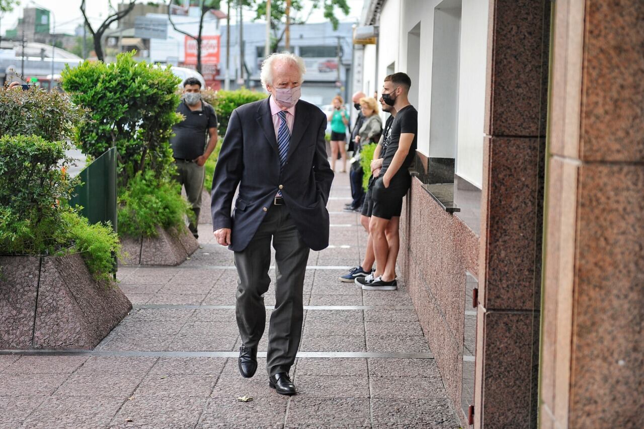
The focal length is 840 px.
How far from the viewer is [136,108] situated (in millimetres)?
8844

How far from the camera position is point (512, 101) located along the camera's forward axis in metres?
3.46

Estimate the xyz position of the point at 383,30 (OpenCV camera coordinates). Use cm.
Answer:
(108, -321, 1466)

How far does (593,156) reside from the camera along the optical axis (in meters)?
2.33

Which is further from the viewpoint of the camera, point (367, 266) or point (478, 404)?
point (367, 266)

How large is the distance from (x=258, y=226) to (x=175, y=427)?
3.77 feet

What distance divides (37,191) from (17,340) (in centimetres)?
98

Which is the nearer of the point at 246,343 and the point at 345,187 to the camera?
the point at 246,343

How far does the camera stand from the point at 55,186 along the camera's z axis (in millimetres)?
5668

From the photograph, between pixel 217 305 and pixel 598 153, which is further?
pixel 217 305

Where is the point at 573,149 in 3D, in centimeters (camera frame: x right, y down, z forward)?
(71, -18, 237)

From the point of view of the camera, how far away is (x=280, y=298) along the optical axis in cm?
476

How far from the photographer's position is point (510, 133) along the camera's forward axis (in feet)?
11.4

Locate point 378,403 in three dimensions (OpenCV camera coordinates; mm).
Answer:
(302, 1017, 4527)

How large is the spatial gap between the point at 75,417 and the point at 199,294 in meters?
3.20

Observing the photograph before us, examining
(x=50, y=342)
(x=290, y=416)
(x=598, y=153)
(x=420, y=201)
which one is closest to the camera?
(x=598, y=153)

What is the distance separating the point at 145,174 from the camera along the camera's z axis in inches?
356

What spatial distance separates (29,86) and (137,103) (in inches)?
98.5

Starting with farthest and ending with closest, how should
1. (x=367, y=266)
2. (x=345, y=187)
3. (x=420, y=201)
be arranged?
(x=345, y=187) > (x=367, y=266) > (x=420, y=201)

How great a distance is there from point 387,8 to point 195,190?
5.51m

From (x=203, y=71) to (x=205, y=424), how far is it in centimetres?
3846

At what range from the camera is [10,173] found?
5465 mm

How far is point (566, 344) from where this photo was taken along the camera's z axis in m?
2.43
